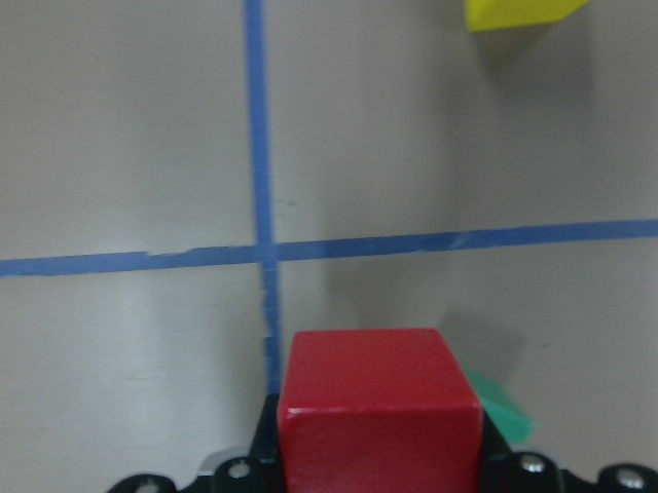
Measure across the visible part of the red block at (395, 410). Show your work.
True size ≈ 5.0 cm
Edge pixels: (279, 410), (481, 410)
Size in the image = 481 - 279 = 202 px
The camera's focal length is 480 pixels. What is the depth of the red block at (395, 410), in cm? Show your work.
Depth = focal length * true size / size in the image = 480 * 5.0 / 202 = 11.9 cm
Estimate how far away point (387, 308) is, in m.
0.262
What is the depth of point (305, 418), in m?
0.116
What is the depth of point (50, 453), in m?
0.266
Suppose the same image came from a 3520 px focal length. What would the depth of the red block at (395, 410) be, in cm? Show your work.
Depth = focal length * true size / size in the image = 3520 * 5.0 / 202 = 87.1 cm
